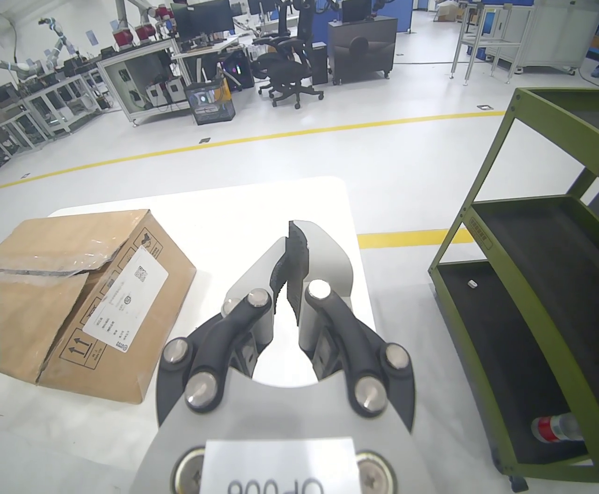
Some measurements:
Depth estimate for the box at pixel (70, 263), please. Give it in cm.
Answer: About 28.1 centimetres
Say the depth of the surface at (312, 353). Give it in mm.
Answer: About 93 millimetres
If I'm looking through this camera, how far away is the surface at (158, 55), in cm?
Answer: About 280.4 centimetres
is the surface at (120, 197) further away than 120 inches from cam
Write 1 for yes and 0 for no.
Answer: 0
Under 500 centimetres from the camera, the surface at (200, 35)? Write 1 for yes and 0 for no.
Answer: 1
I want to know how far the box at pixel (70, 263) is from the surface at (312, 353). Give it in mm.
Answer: About 351 millimetres
